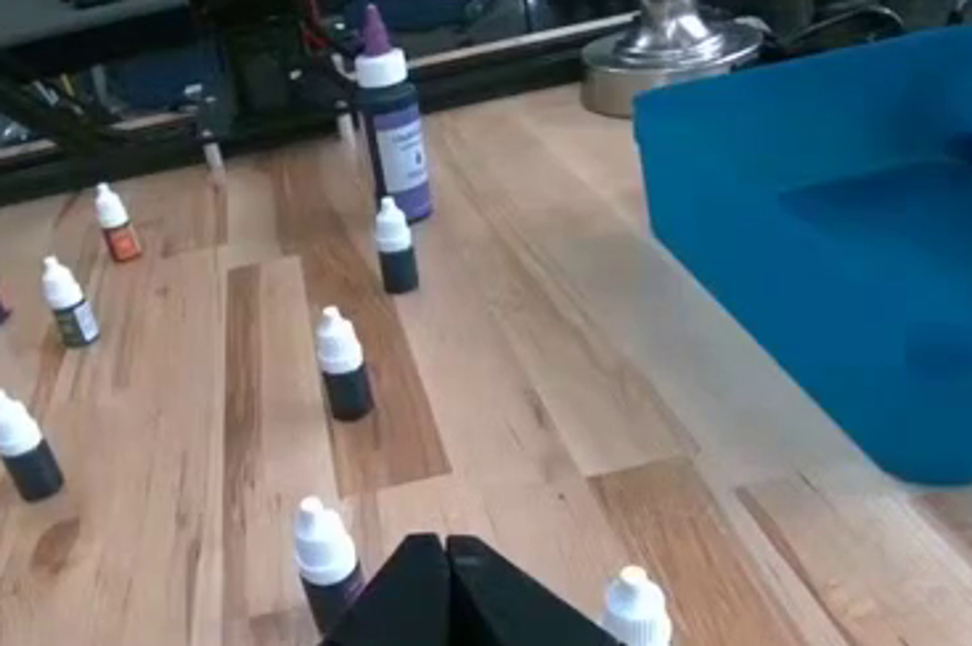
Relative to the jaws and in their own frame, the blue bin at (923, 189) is 27.2 centimetres right, 1.4 centimetres up and 35.0 centimetres forward.
